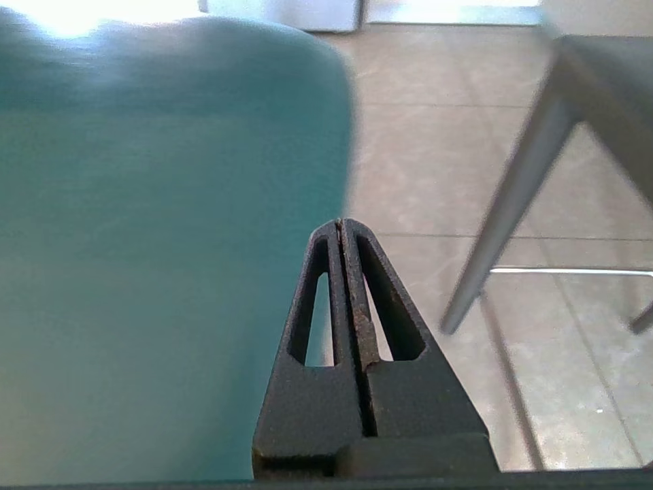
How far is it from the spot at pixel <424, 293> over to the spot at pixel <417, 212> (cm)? 26.0
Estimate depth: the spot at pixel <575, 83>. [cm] 49.0
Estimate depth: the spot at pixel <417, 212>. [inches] 45.5
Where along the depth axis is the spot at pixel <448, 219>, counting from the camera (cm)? 114.5
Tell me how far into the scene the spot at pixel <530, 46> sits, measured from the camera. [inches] 72.2
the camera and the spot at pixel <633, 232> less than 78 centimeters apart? no
